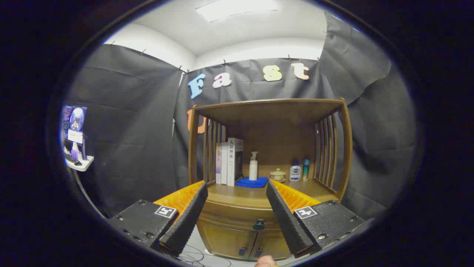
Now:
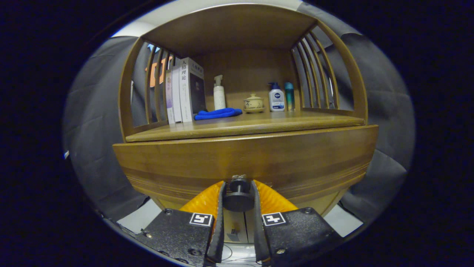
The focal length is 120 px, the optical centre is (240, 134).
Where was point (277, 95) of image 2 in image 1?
[295, 170]
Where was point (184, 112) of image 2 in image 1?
[229, 179]
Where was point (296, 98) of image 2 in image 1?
[310, 170]
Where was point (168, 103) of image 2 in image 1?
[217, 170]
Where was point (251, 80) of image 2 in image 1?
[279, 155]
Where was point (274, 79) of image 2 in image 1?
[297, 154]
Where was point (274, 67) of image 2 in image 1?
[298, 144]
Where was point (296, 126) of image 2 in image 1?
hidden
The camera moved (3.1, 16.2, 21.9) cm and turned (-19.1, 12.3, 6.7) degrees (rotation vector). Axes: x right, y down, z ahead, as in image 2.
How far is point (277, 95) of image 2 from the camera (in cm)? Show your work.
Same point in image 1: (295, 170)
Lens distortion: too large to triangulate
Depth by eye: about 43.3 cm
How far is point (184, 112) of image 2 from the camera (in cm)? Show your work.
Same point in image 1: (229, 179)
Lens distortion: too large to triangulate
Depth by eye: about 36.0 cm
